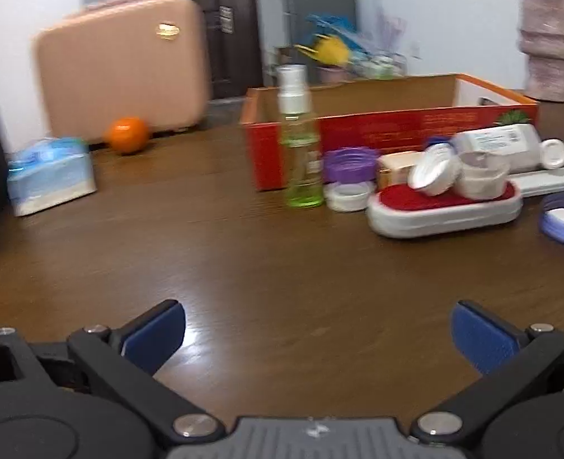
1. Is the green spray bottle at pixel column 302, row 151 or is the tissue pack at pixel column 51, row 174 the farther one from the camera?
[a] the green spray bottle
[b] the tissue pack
b
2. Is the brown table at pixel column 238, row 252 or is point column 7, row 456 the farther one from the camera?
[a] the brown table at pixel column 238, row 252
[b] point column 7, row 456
a
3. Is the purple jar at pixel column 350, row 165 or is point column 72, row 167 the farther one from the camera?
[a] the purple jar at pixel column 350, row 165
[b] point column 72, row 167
b
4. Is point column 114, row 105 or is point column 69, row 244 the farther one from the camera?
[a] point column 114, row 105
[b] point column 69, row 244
a
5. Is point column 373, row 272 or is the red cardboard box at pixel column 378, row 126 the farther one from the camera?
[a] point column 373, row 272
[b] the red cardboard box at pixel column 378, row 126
b
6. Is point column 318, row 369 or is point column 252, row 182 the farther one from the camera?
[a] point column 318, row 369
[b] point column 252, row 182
b
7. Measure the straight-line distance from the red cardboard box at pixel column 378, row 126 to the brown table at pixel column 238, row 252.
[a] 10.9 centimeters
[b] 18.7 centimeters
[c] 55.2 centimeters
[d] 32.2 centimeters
b
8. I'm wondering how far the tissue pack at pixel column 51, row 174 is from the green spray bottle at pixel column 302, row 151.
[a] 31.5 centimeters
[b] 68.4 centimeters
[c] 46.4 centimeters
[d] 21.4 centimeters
a
